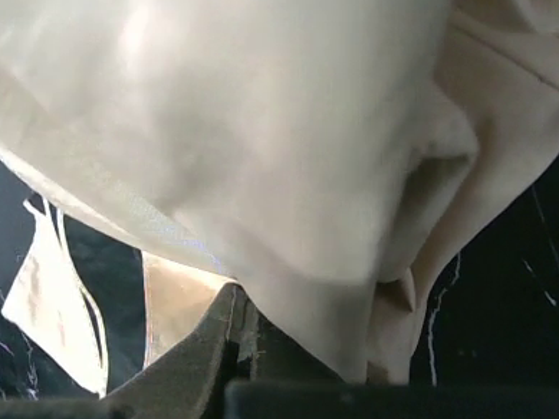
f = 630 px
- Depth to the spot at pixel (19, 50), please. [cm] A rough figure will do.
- I'd estimate 13 cm.
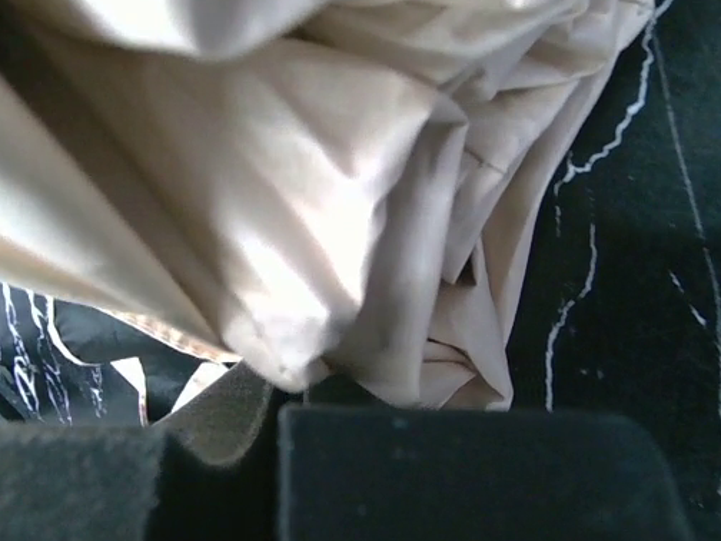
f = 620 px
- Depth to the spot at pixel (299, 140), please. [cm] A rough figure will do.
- I'd estimate 8 cm.
